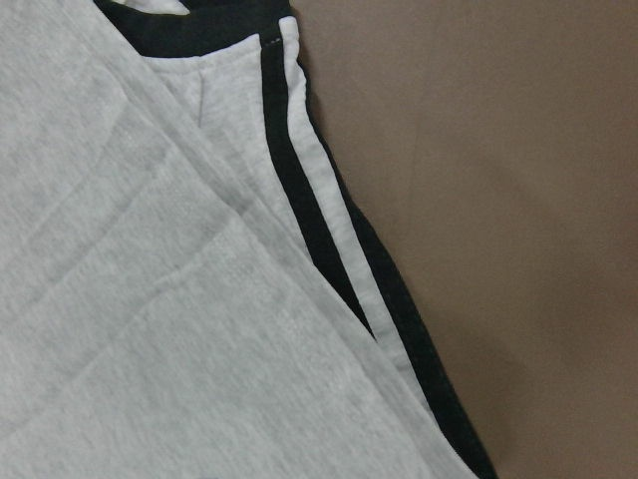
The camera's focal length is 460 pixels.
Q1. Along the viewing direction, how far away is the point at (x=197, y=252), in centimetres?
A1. 20.2

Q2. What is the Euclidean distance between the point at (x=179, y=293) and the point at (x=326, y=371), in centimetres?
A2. 7.2

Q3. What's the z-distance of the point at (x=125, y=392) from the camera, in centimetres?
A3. 20.6

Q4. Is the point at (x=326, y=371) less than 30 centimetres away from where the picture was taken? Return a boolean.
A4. true

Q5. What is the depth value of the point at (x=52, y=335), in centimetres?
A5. 21.5

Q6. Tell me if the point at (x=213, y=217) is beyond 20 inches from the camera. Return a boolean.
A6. false

